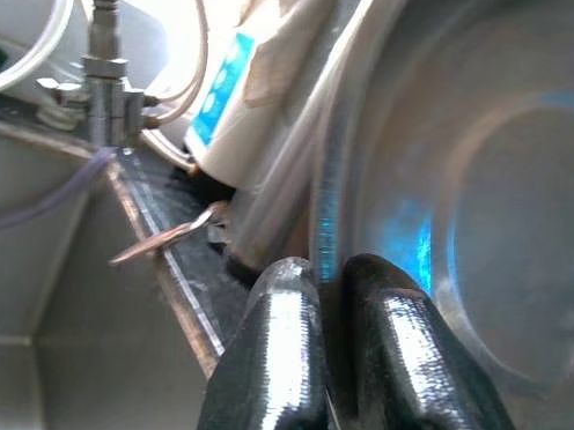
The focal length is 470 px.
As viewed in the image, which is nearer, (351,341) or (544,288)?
(351,341)

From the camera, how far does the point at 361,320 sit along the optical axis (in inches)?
2.97

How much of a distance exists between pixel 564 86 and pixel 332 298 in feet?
0.345

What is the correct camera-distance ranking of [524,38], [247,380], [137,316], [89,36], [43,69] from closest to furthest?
[247,380] < [524,38] < [89,36] < [137,316] < [43,69]

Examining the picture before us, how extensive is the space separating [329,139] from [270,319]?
0.120 ft

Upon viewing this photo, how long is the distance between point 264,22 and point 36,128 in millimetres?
216

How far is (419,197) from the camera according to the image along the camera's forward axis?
0.405ft

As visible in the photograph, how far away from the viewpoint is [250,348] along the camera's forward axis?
65 millimetres

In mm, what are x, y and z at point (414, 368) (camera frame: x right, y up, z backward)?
(17, -21, -61)

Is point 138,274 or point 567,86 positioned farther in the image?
point 138,274

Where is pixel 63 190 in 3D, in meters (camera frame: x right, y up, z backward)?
(-0.209, 0.023, -0.430)

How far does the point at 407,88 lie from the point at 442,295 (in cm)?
5.6

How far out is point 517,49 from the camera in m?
0.129

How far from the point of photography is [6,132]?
0.378 m

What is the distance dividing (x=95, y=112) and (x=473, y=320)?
24.7cm

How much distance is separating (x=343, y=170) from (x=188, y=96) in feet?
0.949

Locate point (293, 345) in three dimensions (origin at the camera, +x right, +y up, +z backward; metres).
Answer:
(0.001, -0.018, -0.063)

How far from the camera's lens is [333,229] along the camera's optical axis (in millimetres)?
86

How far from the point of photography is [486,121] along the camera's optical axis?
0.427 ft

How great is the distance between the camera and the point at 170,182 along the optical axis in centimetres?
42.9

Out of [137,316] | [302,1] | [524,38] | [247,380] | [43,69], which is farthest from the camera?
[43,69]

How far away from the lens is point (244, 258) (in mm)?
336
